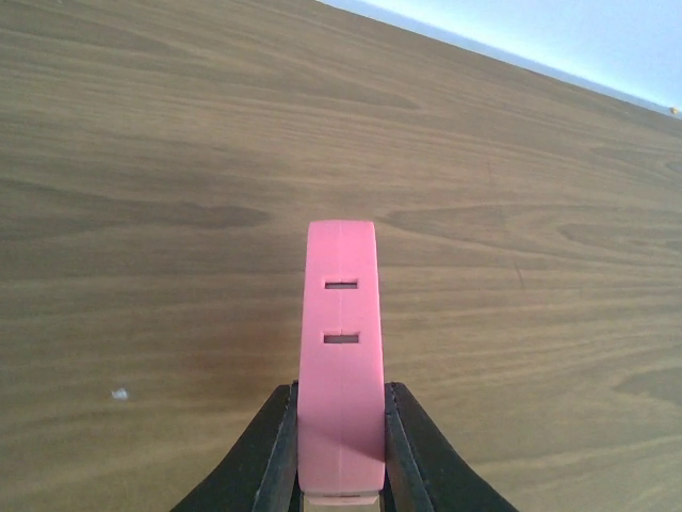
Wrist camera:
How much more depth does point column 194, row 175 have than point column 35, row 357?
a. 1.0cm b. 2.0cm c. 4.0cm d. 8.2cm
c.
Would you say point column 82, row 449 sits under 20cm away from the camera?
a. No b. Yes
b.
Find the distance between point column 254, row 46 and the camera.
a. 5.4cm b. 10.2cm c. 19.3cm d. 2.8cm
c.
Of point column 463, row 419 and point column 239, row 414, which one is farther from the camera?
a. point column 239, row 414 b. point column 463, row 419
b.
distance from point column 82, row 449 to point column 35, row 357?
a. 1.4cm b. 2.9cm
b.
Compute the depth of point column 139, row 48 in camera coordinates.
a. 16.7cm b. 8.4cm c. 33.1cm
a.
